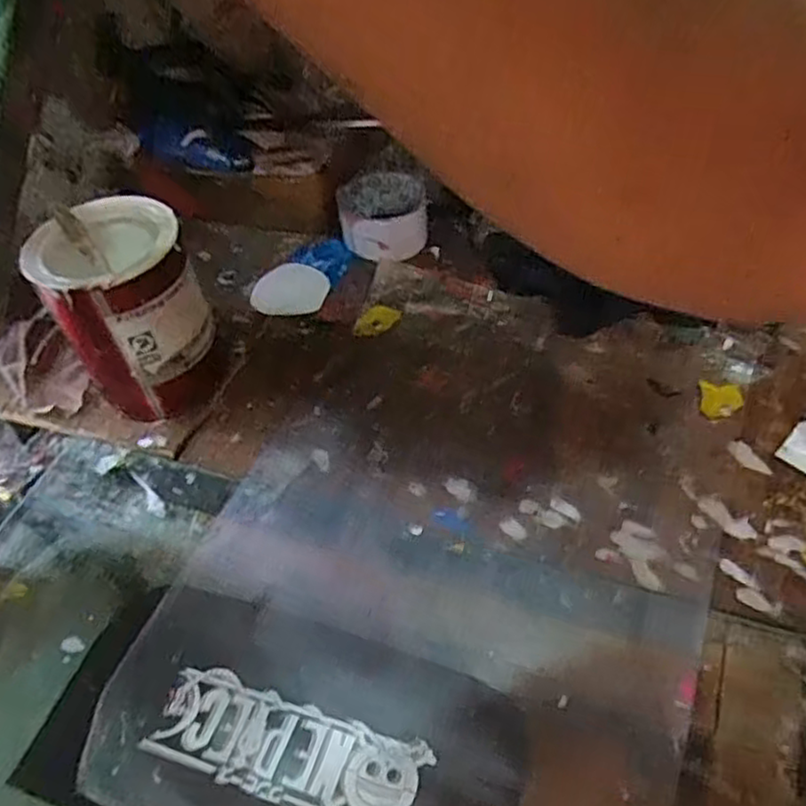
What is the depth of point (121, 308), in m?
0.508
